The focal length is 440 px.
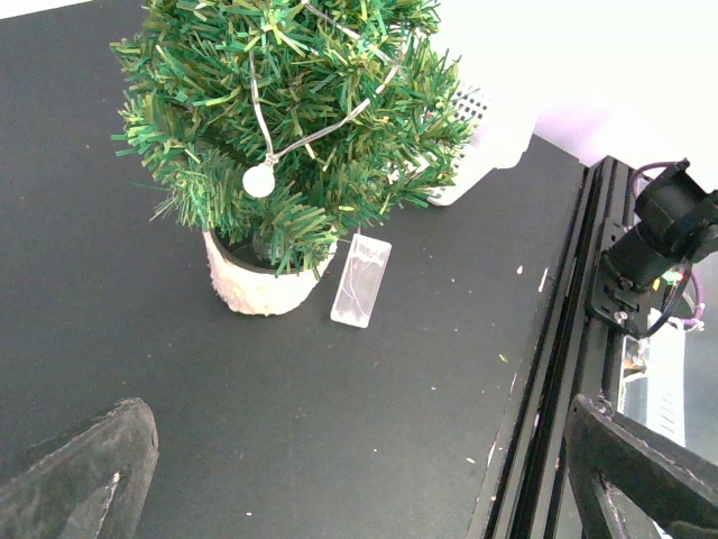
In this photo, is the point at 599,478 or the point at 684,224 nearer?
the point at 599,478

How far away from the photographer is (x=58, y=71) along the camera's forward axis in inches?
19.19

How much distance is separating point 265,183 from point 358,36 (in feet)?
0.26

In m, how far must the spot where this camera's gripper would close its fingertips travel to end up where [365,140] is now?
0.15

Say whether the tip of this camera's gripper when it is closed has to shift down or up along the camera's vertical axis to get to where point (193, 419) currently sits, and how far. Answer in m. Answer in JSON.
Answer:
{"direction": "down", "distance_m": 0.068}

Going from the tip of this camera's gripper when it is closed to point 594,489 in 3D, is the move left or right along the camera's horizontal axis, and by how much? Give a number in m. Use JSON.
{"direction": "right", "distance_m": 0.044}

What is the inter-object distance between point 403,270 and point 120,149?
1.017 ft

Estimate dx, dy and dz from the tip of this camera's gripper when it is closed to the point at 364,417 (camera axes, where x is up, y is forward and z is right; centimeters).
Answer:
(-7.8, 24.6, 0.2)

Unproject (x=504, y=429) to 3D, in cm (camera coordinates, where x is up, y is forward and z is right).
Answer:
(-13.3, 37.3, 12.2)

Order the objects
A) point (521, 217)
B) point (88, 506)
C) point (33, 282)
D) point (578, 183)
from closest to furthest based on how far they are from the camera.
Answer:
1. point (88, 506)
2. point (33, 282)
3. point (521, 217)
4. point (578, 183)

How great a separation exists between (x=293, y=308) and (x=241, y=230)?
11.2cm

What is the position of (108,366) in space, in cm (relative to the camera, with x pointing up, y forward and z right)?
(-6.6, 30.9, -17.8)

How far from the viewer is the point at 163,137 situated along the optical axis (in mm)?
213

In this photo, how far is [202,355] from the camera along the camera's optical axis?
13.16 inches

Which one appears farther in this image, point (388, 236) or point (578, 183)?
point (578, 183)

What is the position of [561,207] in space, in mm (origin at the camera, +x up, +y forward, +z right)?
(92, 617, 282)

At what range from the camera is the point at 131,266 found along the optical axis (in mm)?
363

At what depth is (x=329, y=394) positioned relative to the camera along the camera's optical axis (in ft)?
1.13

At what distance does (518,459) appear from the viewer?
0.36m

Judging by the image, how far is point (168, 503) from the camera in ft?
0.89

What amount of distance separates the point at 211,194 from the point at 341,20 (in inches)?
4.03

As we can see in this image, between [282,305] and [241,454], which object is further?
[282,305]

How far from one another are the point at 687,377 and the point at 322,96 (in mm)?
501

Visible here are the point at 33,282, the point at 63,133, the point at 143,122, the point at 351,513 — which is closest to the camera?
the point at 143,122

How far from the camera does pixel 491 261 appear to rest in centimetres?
50.1

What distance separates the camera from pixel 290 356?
1.164 ft

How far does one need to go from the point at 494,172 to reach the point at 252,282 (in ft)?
1.40
